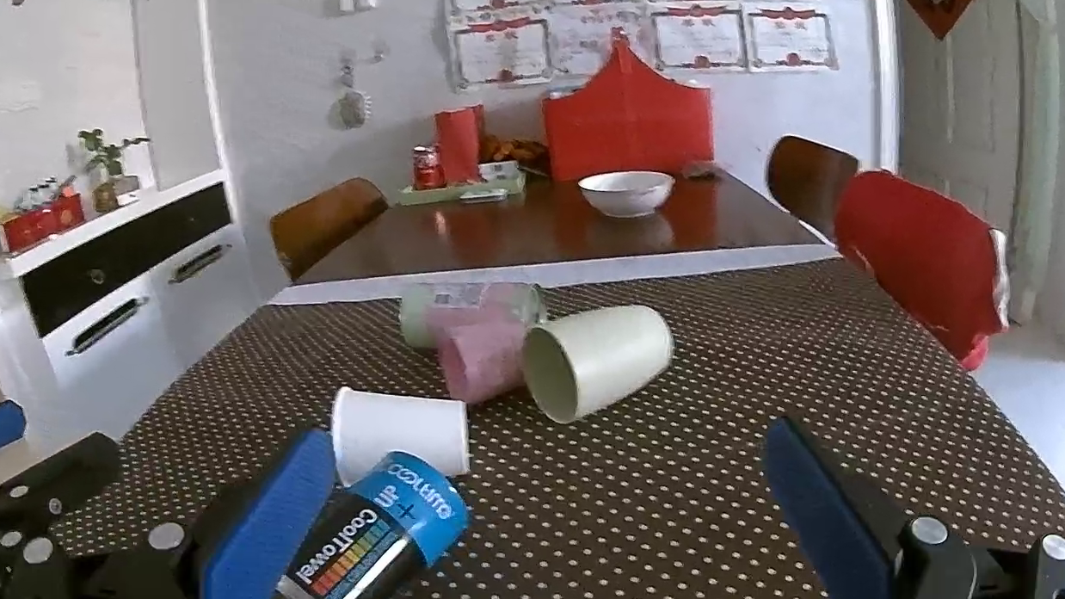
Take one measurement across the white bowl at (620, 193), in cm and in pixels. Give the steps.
Actual span ~ 15.5 cm
Opposite edges: (583, 194), (670, 194)
Span in the image = 670 - 583 = 87 px
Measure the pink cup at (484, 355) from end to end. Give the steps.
Actual span ~ 6.3 cm
Opposite edges: (479, 323), (492, 398)
Span in the image = sqrt((492 - 479)**2 + (398 - 323)**2) = 76 px
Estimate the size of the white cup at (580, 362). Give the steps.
Actual span ~ 12.1 cm
Opposite edges: (528, 386), (665, 324)
Span in the image = sqrt((665 - 528)**2 + (386 - 324)**2) = 150 px
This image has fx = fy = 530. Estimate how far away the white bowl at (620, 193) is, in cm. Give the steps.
Distance = focal length * actual span / span in the image = 530 * 15.5 / 87 = 94.4 cm
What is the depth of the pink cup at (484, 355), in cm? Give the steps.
Distance = focal length * actual span / span in the image = 530 * 6.3 / 76 = 43.9 cm
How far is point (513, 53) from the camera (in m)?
1.373
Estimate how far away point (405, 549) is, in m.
0.241
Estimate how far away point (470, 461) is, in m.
0.371
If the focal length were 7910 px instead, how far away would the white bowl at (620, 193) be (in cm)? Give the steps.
Distance = focal length * actual span / span in the image = 7910 * 15.5 / 87 = 1409.3 cm
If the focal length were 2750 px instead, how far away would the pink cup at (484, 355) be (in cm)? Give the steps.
Distance = focal length * actual span / span in the image = 2750 * 6.3 / 76 = 228.0 cm
